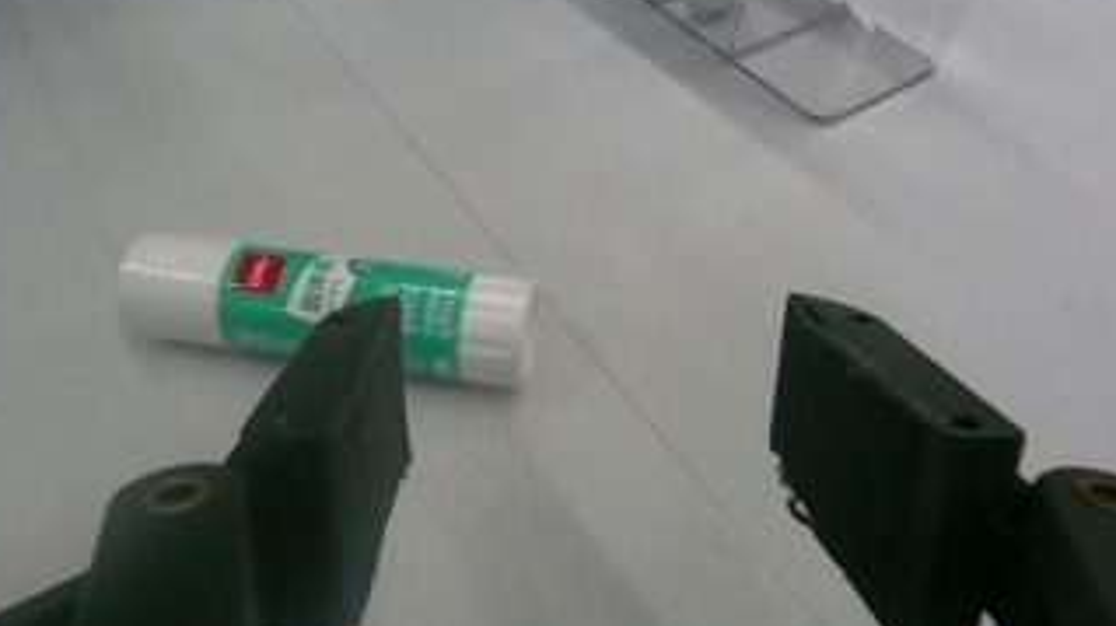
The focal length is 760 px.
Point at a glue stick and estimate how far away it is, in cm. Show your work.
Location: (218, 292)
Edges: (119, 280), (528, 334)
Span in pixels = √((528 - 119)² + (334 - 280)²) = 413 px
True span ≈ 9.5 cm
Distance = focal length × true span / span in pixels = 760 × 9.5 / 413 = 17.5 cm
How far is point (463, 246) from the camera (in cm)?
20.9
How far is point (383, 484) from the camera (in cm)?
8.9
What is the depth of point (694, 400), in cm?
17.8
